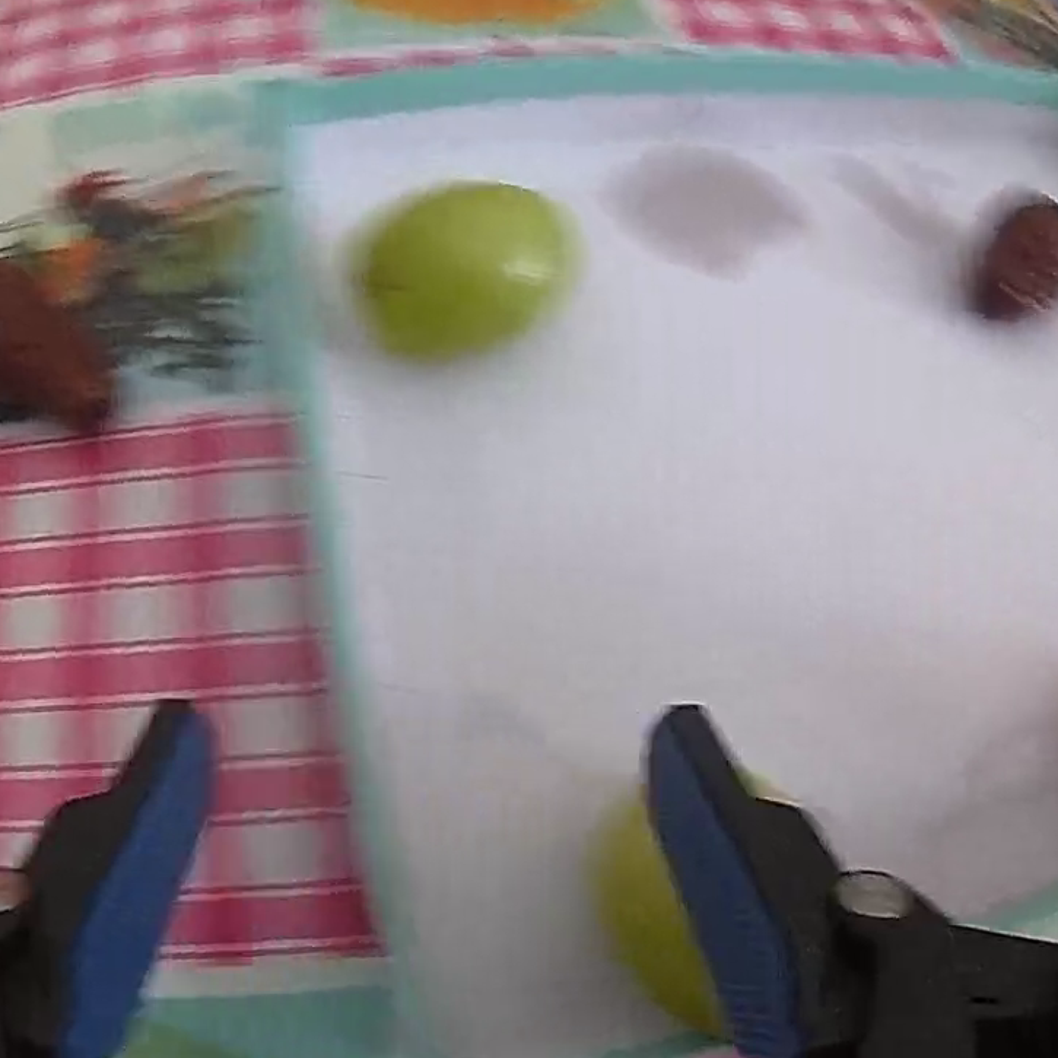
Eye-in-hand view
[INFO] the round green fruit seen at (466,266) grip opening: 5 centimetres
